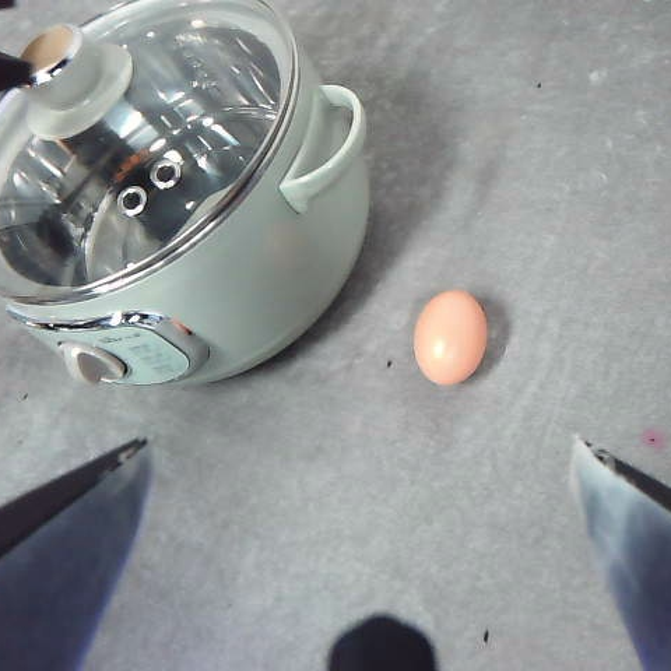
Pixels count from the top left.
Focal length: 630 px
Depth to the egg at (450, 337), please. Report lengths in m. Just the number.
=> 0.354
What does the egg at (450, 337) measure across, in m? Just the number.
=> 0.042
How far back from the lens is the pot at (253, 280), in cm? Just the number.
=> 34.9
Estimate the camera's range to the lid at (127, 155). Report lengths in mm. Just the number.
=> 447
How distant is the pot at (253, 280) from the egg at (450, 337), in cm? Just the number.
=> 11.5
